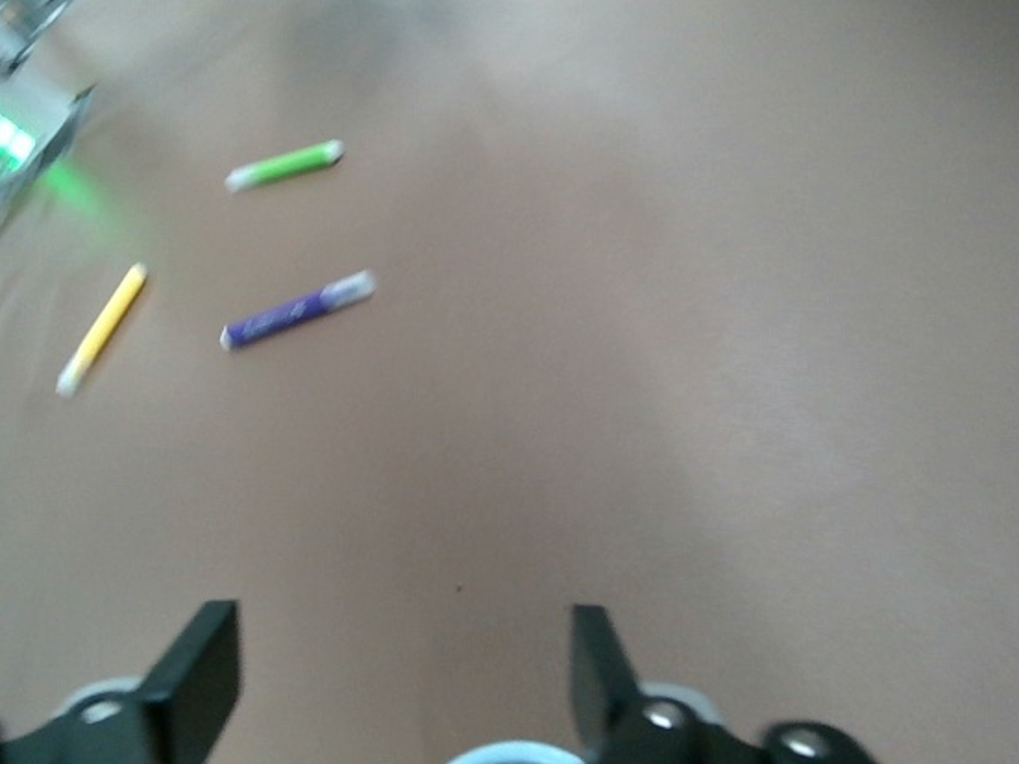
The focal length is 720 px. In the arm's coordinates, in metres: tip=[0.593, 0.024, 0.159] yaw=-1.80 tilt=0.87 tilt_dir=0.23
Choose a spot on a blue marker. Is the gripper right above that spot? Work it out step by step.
Blue marker: pixel (356, 287)
Spot straight below the gripper: (619, 737)
Error right in the picture ≈ -0.143 m
Error up in the picture ≈ 0.300 m
Picture right, in the arm's axes = (cos(yaw), sin(yaw)) = (cos(-1.80), sin(-1.80)) = (-0.227, -0.974)
Picture up, in the arm's axes = (-sin(yaw), cos(yaw)) = (0.974, -0.227)
Move = error right × picture right + error up × picture up = -0.143 × (-0.227, -0.974) + 0.300 × (0.974, -0.227) = (0.325, 0.071) m
Goal = tip + move = (0.593, 0.024) + (0.325, 0.071) = (0.918, 0.095) m
Distance to move = √(0.325² + 0.071²) = 0.333 m
Lined up (within 0.02 m)? 0.333 ≥ 0.02, so no
